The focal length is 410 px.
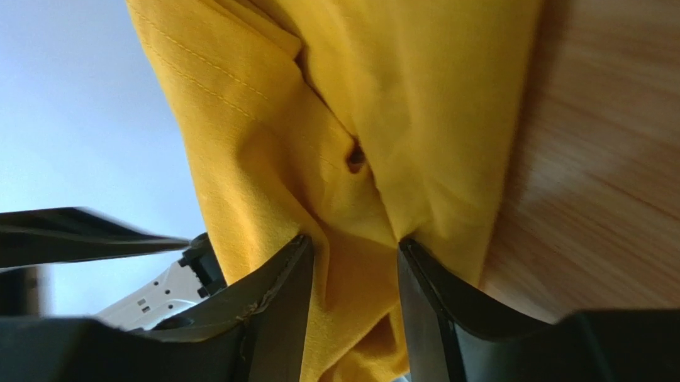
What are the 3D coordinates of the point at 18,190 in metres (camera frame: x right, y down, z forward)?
(-0.527, -0.001, 0.680)

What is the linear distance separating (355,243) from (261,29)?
0.272 feet

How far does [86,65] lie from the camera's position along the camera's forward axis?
63.4cm

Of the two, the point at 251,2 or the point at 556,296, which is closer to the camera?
the point at 556,296

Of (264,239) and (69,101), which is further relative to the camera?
(69,101)

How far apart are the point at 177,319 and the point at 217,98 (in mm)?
83

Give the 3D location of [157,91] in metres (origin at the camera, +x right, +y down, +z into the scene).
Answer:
(-0.312, -0.171, 0.707)

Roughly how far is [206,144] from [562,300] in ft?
0.401

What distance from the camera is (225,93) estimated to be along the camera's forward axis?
138 mm

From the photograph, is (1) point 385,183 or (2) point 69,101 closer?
(1) point 385,183

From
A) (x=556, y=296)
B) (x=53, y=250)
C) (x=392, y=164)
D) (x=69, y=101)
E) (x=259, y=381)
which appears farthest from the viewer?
(x=69, y=101)

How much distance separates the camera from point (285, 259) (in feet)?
0.389

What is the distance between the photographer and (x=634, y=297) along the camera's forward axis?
0.075 m

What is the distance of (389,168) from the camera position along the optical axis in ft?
0.432

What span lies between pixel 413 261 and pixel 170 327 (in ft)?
0.215

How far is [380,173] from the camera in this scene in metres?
0.136

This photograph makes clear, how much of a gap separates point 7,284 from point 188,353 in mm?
250

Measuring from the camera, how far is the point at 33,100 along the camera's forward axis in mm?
623

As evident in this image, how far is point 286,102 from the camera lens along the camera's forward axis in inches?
5.61

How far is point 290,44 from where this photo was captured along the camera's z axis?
135 millimetres

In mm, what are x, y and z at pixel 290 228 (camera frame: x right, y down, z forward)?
(-18, 14, 149)

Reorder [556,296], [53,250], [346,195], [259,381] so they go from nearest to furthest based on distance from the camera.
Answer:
1. [259,381]
2. [556,296]
3. [346,195]
4. [53,250]

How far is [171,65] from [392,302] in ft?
0.385
